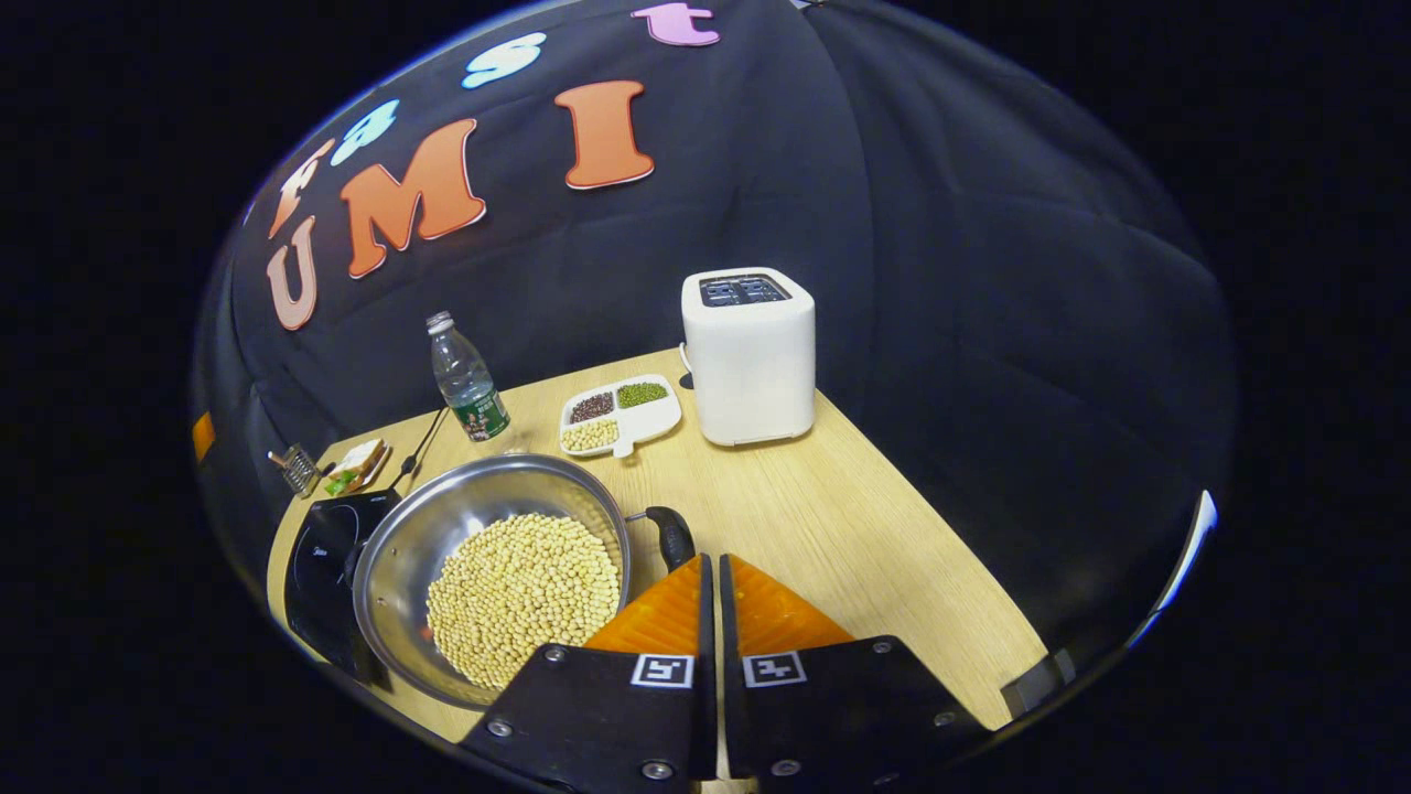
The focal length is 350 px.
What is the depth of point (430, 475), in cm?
38.4
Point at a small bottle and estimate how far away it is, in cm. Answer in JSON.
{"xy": [458, 365], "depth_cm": 29.8}
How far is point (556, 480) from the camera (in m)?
0.263
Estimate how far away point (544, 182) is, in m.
0.457
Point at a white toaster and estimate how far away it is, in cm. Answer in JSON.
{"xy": [746, 310], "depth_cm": 28.0}
